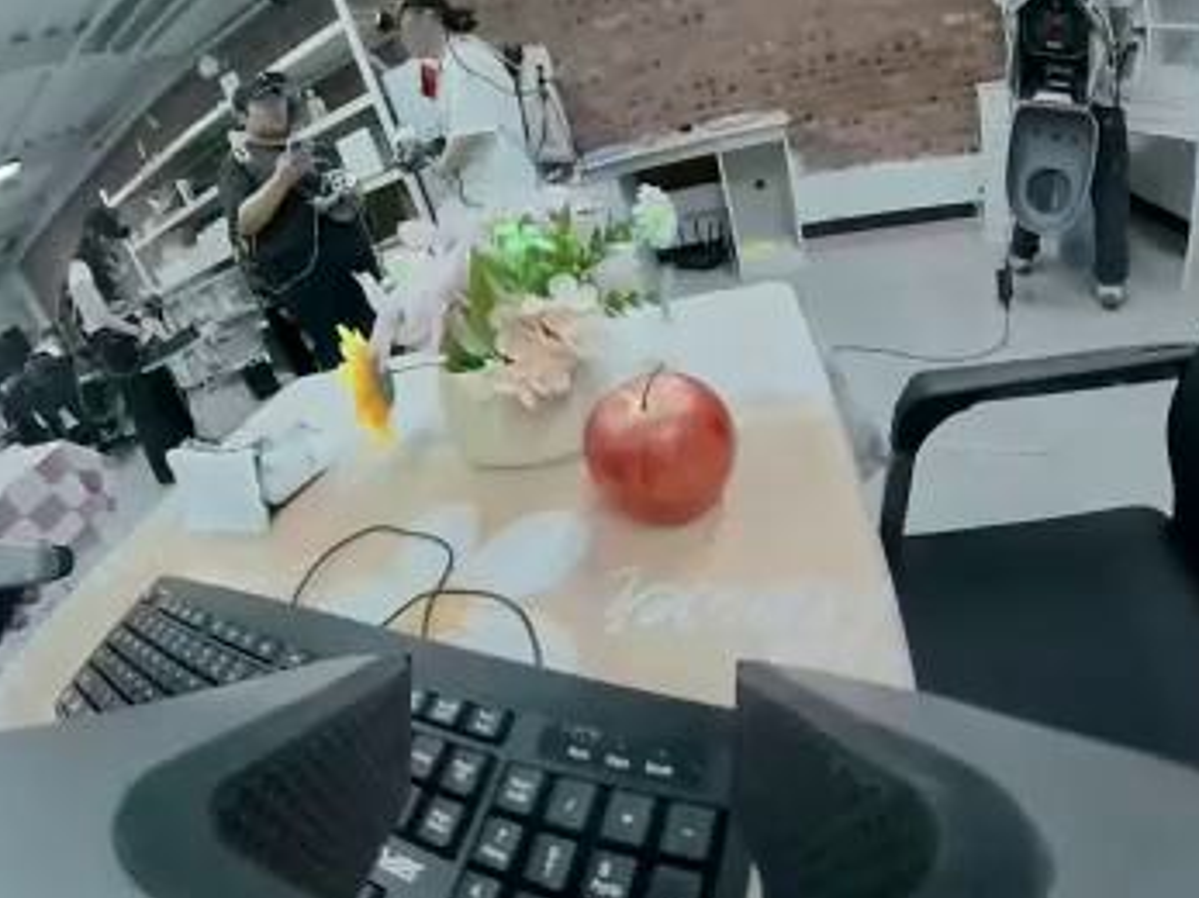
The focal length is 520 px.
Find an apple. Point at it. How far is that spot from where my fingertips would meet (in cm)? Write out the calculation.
Where the fingertips would meet: pixel (536, 654), depth ≈ 10.7 cm
Apple: pixel (661, 443), depth ≈ 24.6 cm
Forward = object depth - fingertip depth = 24.6 - 10.7 = 13.9 cm
Right of the fingertips ≈ 5.2 cm
Down from the fingertips ≈ -3.6 cm
Total distance = sqrt(forward^2 + right^2 + down^2) = sqrt(13.9^2 + 5.2^2 + (-3.6)^2) = 15.3 cm
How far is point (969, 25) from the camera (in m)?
1.959
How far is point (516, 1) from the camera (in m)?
2.550
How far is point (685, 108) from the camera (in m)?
2.671
